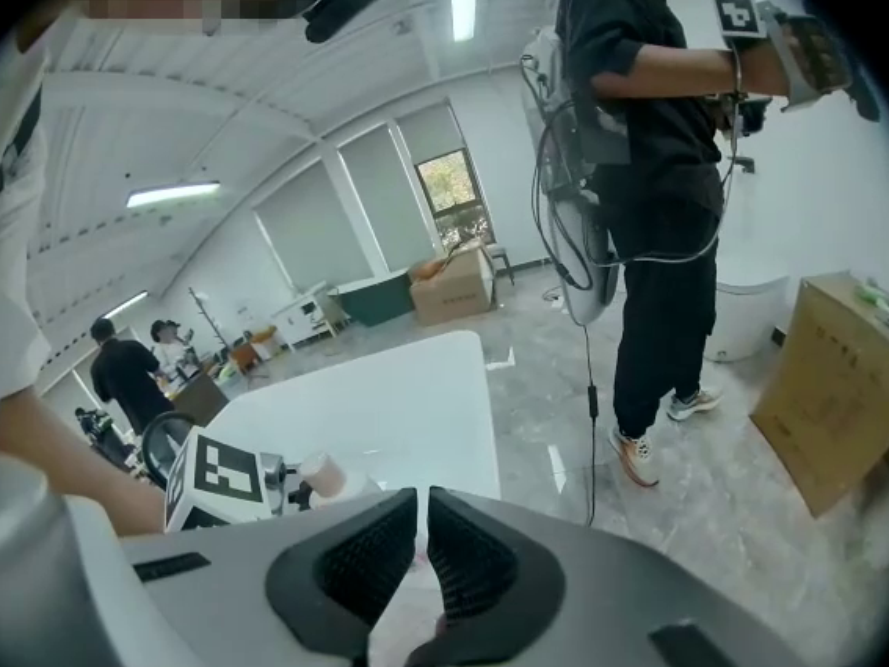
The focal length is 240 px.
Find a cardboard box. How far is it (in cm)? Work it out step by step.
Pixel: (461, 289)
Edges: (413, 298), (493, 276)
Apparent span = √((493 - 413)² + (298 - 276)²) = 83 px
True span ≈ 80.2 cm
Distance = focal length · true span / apparent span = 240 · 80.2 / 83 = 231.9 cm
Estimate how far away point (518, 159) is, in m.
2.362
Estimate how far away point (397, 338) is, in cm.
257.7
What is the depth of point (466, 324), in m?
2.236
